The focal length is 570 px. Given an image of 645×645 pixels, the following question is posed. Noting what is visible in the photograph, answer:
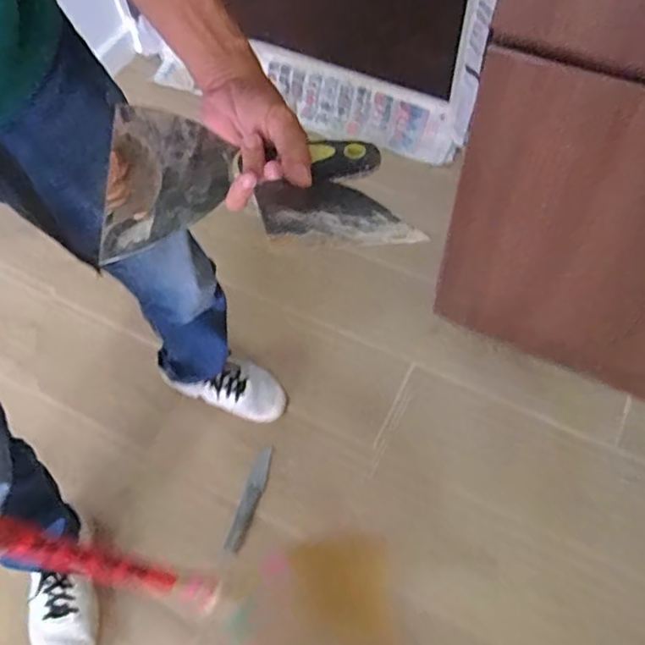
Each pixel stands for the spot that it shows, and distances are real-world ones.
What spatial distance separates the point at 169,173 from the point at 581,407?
97.4 centimetres

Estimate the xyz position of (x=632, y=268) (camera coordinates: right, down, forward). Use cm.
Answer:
(40.1, -7.0, 73.4)

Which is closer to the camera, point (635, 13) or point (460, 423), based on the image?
point (635, 13)

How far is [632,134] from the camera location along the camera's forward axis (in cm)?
65.9

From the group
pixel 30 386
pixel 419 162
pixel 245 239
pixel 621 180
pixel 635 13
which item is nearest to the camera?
pixel 635 13

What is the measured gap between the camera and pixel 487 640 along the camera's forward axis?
949 mm

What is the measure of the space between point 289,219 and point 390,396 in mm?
855

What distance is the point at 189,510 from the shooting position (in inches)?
41.87

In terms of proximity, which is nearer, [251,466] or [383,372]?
[251,466]

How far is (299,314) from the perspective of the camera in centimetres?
126.7

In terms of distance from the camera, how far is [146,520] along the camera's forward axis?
1057mm

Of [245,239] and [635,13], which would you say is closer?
[635,13]

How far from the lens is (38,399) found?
1.165 metres

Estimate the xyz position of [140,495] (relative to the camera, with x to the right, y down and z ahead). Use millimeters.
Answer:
(-348, 330, 1083)

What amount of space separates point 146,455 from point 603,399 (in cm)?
91.5

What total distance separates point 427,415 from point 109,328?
2.339 feet

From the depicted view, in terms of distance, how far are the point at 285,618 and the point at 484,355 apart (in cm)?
63.7

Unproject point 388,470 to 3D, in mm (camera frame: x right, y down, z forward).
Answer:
(125, 279, 1071)

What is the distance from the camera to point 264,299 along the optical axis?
1.267 metres

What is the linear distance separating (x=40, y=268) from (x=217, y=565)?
766 mm

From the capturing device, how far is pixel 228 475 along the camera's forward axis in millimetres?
1088

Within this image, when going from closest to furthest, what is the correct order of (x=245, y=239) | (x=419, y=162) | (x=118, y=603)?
(x=118, y=603) → (x=245, y=239) → (x=419, y=162)

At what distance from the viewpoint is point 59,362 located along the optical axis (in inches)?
47.81
